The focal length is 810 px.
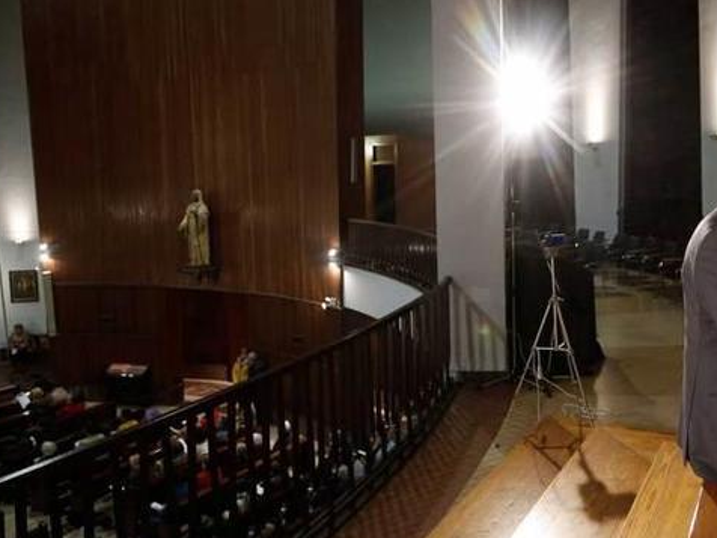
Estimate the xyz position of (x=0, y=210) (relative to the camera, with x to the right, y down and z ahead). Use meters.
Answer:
(-8.08, -1.32, 19.99)

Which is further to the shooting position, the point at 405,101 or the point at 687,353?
the point at 405,101

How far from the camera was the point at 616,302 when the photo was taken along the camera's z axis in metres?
11.0

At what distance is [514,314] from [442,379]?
45.6 inches

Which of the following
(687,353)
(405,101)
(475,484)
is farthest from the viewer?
(405,101)

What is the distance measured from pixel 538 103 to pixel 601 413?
3.14 metres

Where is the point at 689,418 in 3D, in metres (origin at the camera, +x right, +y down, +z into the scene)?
(1.02, 0.46, 2.37)

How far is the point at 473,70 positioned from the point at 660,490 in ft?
16.7

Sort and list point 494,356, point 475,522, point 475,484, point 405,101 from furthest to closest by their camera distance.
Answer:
1. point 405,101
2. point 494,356
3. point 475,484
4. point 475,522

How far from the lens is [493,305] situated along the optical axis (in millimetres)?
7420

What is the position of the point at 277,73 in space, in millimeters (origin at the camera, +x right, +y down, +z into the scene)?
(-1316, -3307, 14133)

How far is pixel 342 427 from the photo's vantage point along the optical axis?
497 centimetres

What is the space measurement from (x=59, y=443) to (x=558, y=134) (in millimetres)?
9632

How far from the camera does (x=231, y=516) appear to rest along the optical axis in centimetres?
415

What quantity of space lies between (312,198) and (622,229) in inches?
213

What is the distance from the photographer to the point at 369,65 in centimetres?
1821

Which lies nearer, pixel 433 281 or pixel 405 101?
pixel 433 281

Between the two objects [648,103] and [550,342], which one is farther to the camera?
[648,103]

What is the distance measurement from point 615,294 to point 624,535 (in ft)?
30.6

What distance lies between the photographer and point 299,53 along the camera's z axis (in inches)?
541

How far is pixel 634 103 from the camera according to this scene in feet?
43.7

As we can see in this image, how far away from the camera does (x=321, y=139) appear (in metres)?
13.5

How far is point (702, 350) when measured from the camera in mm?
2300
